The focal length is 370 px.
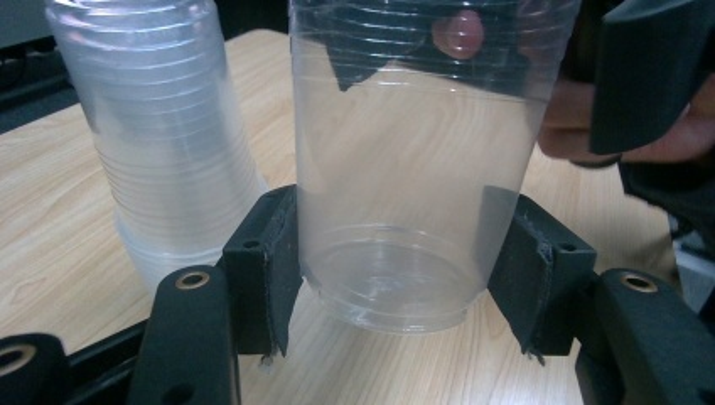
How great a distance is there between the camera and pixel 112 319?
228mm

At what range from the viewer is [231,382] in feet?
0.166

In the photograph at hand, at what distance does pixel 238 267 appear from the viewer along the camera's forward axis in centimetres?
7.6

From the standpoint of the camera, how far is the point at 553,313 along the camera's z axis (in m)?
0.080

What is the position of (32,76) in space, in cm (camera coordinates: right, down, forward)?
(-141.4, -54.9, 158.4)

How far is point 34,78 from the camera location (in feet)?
5.176

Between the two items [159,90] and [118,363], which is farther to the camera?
[159,90]

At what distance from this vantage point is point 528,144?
77mm

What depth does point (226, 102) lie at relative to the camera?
14.2 centimetres

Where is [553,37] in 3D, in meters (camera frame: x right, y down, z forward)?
(0.035, -0.029, 0.064)

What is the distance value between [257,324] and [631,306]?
0.072 metres

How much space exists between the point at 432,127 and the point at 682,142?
163mm

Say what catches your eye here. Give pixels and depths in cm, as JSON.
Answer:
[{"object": "desk", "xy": [53, 221], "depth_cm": 28.1}, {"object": "cup", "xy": [405, 188], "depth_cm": 7.8}]

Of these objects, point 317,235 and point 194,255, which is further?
point 194,255

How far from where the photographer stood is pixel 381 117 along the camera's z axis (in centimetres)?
7.2

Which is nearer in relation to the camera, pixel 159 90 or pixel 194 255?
pixel 159 90

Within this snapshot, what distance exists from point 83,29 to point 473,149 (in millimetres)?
118
